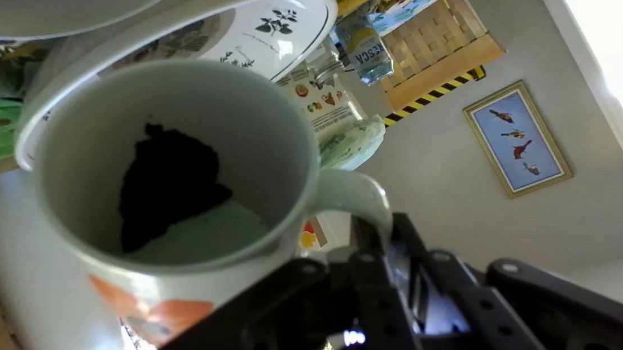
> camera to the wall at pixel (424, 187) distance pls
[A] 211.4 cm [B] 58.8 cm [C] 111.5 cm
[A]
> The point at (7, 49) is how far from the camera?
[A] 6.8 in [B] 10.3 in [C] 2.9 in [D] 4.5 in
[B]
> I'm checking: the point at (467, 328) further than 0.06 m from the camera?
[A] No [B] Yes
[B]
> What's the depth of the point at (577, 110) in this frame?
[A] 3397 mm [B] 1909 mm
[B]
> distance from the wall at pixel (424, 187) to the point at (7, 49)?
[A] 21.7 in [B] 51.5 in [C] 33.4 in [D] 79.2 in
[D]
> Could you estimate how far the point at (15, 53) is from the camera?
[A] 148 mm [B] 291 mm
[B]
